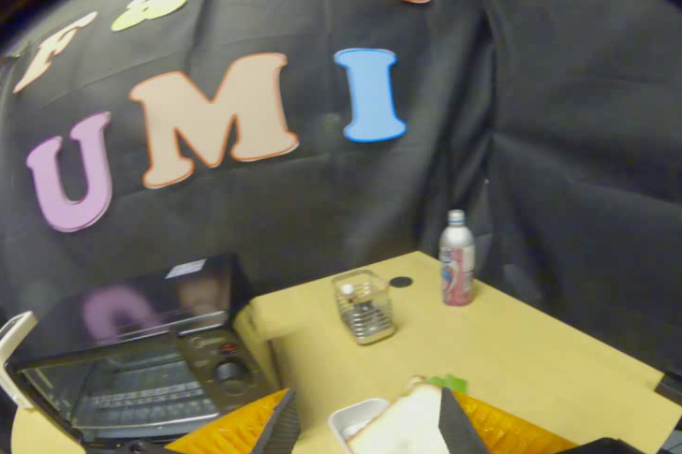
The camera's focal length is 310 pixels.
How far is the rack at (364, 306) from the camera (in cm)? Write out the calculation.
Actual size ~ 8.1 cm
Edge pixels: (340, 312), (391, 302)
Apparent size = sqrt((391 - 340)**2 + (312 - 302)**2) = 52 px
Distance = focal length * actual size / apparent size = 310 * 8.1 / 52 = 48.3 cm
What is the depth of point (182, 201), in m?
0.572
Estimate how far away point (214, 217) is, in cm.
62.1
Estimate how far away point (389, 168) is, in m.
0.758
